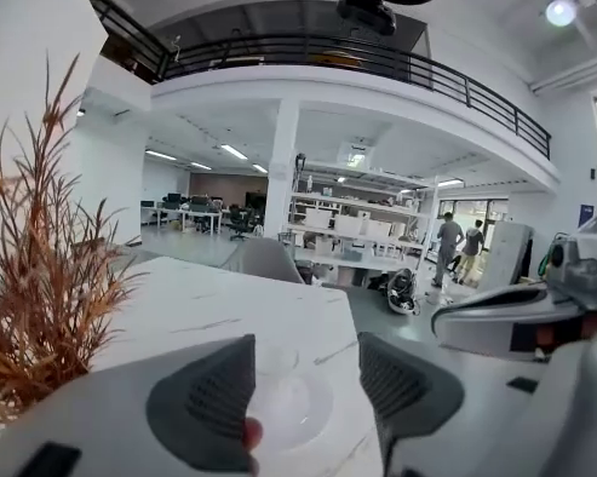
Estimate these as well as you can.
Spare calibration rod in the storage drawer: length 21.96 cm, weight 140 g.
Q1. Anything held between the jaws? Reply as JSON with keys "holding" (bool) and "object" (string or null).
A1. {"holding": false, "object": null}

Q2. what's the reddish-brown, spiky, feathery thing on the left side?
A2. a dried or artificial plant

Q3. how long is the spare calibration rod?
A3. 21.96 cm

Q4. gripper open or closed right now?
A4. The gripper is open.

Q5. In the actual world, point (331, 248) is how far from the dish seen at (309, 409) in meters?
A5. Close to 2.50 meters.

